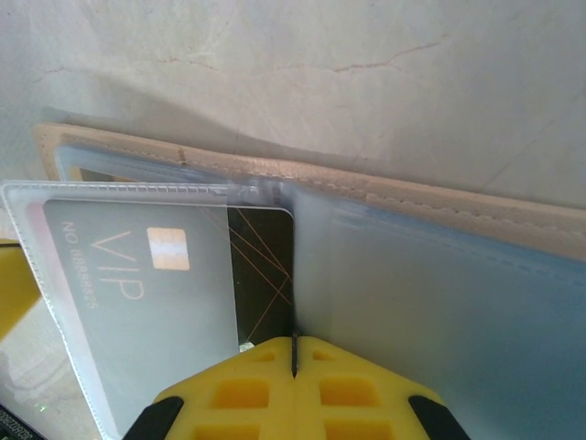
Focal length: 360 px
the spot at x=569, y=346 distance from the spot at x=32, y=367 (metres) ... 0.276
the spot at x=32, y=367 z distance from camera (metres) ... 0.226
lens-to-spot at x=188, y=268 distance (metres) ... 0.088
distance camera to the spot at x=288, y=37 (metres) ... 0.064
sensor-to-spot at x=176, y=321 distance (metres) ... 0.095
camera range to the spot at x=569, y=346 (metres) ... 0.064
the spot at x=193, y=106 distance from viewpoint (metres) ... 0.081
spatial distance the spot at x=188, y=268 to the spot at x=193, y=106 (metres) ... 0.038
